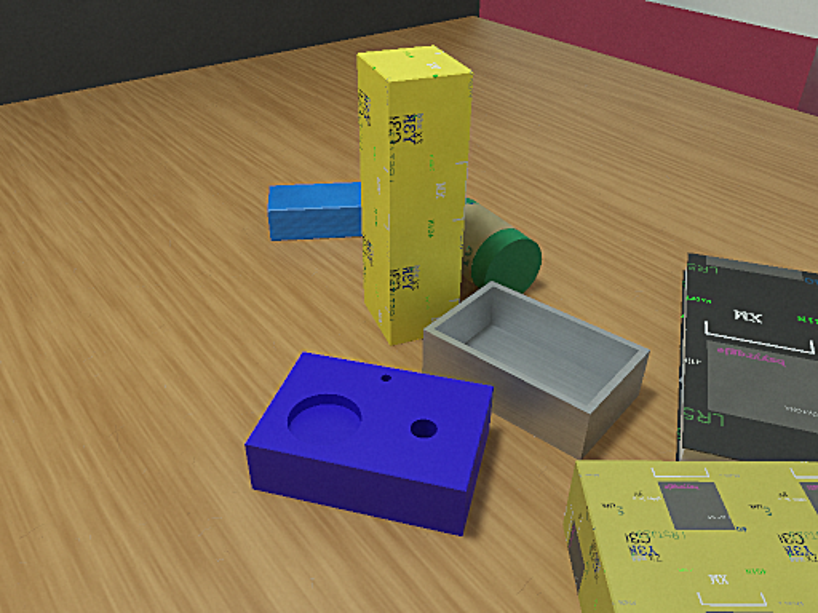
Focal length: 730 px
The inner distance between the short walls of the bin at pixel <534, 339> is 92 millimetres.
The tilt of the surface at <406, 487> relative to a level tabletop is 89°.
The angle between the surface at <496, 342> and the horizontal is 0°.
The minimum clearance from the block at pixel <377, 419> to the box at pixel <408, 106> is 52 millimetres.
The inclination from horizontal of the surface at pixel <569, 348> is 90°.
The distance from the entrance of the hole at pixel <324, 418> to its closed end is 7 millimetres.
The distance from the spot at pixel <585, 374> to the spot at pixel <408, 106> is 174 millimetres.
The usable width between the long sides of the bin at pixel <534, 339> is 55 millimetres.
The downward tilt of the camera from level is 35°.
